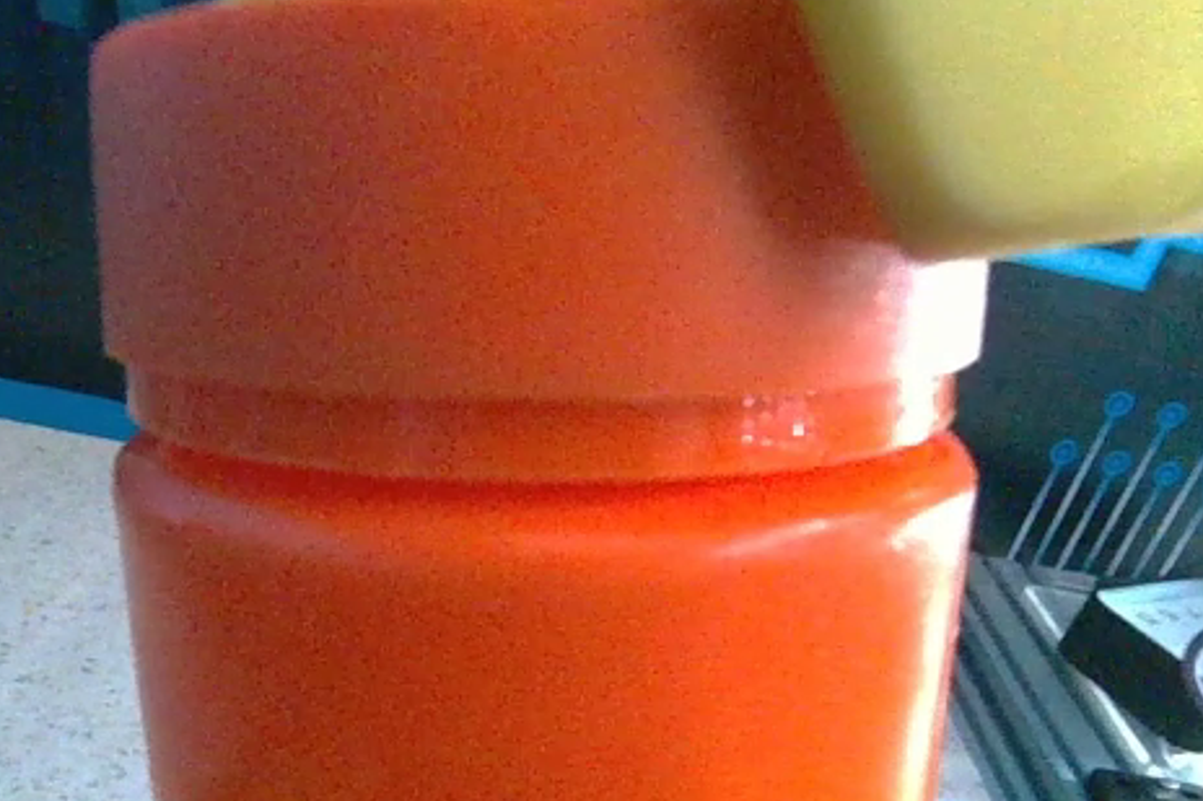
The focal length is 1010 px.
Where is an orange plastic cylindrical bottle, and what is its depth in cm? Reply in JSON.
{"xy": [543, 486], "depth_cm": 4.3}
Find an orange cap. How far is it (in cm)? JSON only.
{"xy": [579, 193], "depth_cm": 3.9}
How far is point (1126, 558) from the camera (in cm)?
69.3
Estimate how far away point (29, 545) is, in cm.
50.0
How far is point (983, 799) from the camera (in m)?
0.476
